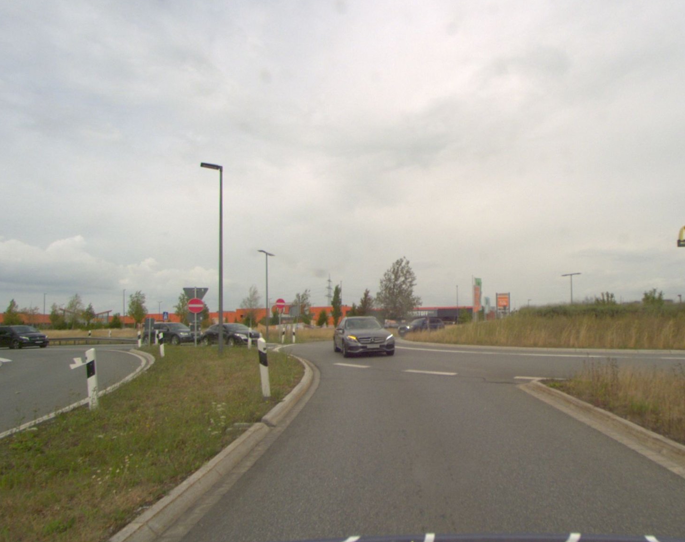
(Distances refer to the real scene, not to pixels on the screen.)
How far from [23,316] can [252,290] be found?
143ft

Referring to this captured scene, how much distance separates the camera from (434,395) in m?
8.20

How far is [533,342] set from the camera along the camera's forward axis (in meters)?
16.4

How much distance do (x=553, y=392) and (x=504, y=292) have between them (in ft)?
226

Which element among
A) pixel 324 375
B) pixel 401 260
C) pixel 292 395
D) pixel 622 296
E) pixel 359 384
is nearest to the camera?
pixel 292 395

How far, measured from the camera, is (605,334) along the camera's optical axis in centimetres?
1647

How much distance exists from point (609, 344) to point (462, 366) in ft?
21.2

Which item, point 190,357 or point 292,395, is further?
point 190,357

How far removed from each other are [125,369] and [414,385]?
38.4 feet

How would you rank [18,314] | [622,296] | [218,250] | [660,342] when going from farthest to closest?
[18,314] → [622,296] → [218,250] → [660,342]

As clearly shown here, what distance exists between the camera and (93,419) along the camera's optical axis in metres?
7.59

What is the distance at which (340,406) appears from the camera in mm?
7754

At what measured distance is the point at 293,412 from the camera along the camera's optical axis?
7.53m

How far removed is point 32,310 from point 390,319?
55975mm

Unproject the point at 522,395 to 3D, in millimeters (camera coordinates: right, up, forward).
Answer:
(3398, -2344, 7414)

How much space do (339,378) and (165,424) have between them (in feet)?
15.3

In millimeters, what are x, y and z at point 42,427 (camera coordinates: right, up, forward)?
(-4741, -2597, 7925)

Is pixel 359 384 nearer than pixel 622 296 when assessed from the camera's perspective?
Yes

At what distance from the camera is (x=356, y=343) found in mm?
14700

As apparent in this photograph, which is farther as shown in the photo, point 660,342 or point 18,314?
point 18,314

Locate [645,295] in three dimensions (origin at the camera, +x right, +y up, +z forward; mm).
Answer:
(18919, -1361, 23569)

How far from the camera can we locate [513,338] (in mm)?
18604

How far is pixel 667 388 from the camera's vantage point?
568 centimetres
